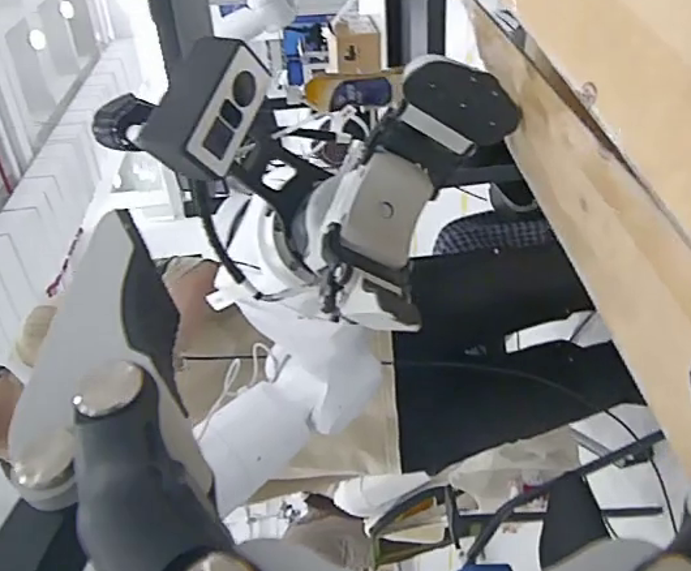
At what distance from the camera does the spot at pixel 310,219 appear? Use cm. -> around 36.8 cm
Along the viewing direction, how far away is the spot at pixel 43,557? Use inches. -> around 3.4 in
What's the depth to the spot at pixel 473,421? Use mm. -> around 977 mm
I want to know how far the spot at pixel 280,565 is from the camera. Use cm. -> around 7.2 cm
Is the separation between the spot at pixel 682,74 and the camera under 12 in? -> yes
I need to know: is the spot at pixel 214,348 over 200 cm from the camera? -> no
